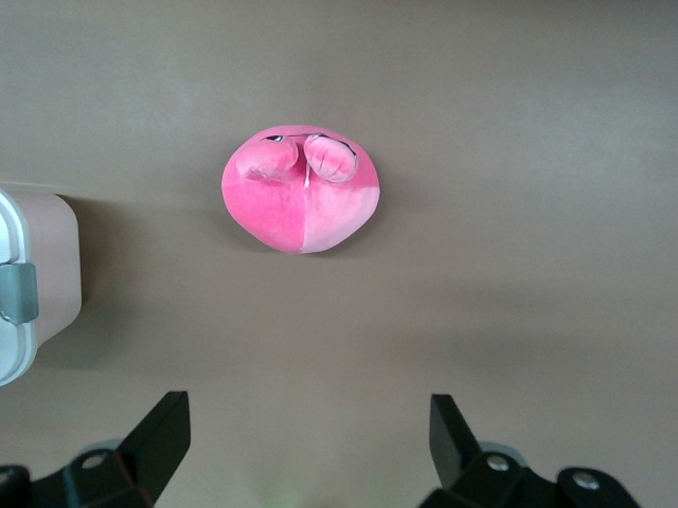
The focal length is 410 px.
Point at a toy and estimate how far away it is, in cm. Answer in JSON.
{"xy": [302, 189], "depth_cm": 42.3}
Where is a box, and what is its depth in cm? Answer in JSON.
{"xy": [37, 279], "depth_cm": 46.2}
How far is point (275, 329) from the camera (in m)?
0.606
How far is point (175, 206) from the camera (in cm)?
56.9
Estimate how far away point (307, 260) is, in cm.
58.6
